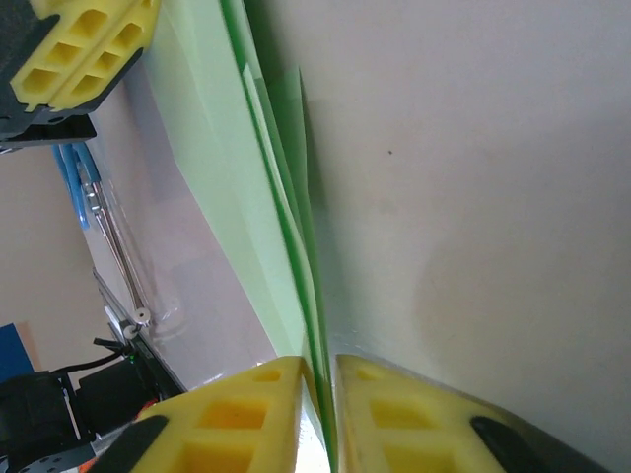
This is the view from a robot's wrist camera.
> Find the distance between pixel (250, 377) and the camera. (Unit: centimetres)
about 7.8 centimeters
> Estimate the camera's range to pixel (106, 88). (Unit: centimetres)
about 14.1 centimeters
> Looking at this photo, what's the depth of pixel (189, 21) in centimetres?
about 10.3 centimeters
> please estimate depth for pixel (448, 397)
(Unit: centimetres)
about 7.0 centimeters
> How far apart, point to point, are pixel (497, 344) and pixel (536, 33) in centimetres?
about 4.6 centimeters
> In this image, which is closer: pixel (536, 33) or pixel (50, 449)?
pixel (536, 33)
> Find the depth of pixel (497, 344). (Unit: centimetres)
about 6.4 centimeters
